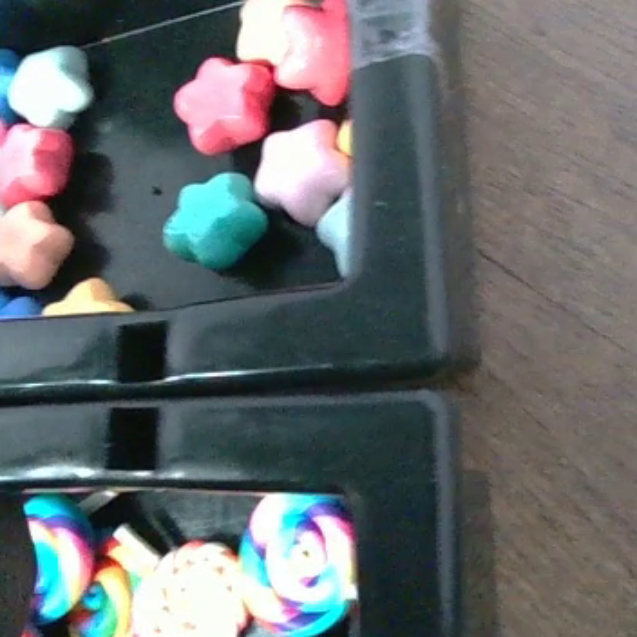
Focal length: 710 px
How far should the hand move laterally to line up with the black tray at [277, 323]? left: 0.3 inches
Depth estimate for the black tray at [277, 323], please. 2.9 inches
